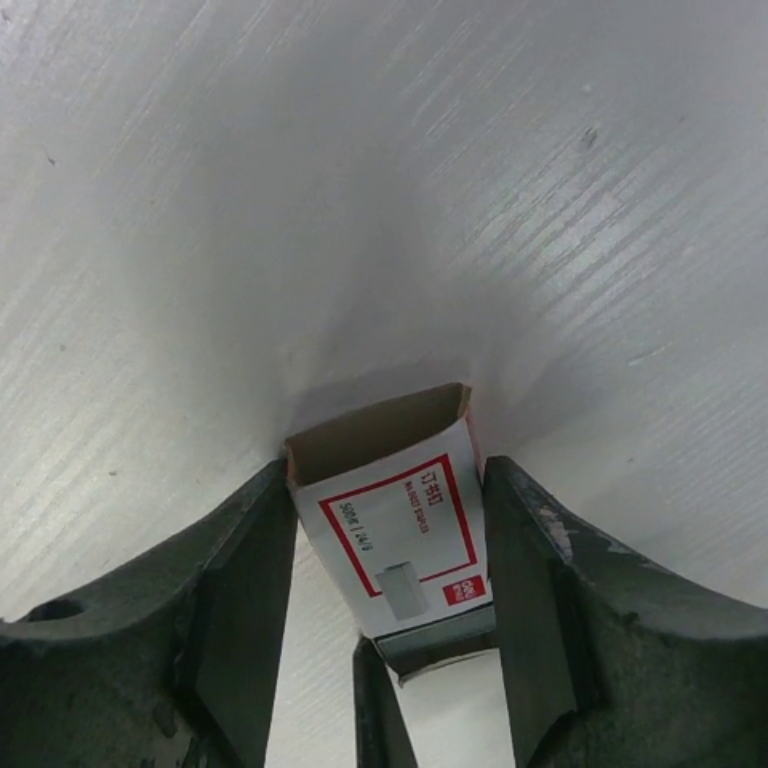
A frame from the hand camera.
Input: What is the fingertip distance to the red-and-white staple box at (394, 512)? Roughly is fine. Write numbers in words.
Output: One centimetre.
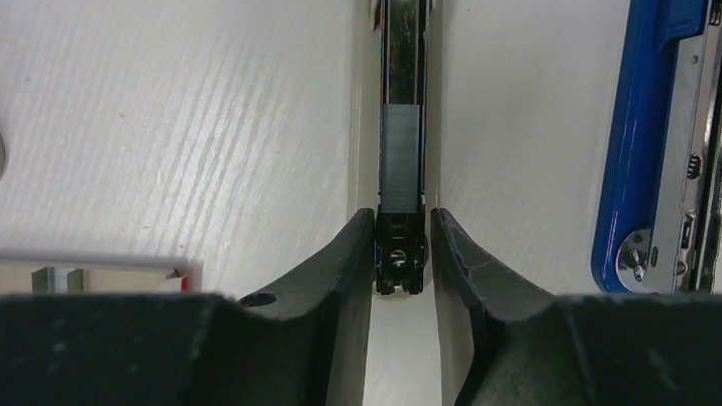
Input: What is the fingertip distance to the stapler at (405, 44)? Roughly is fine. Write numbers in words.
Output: Six centimetres.
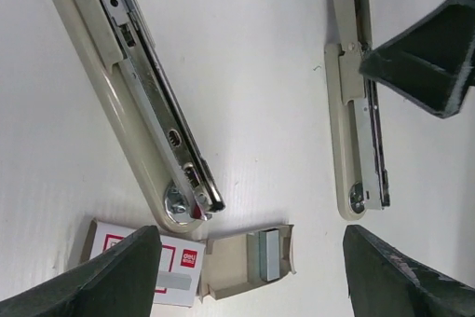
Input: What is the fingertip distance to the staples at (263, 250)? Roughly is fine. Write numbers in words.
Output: Fourteen centimetres.
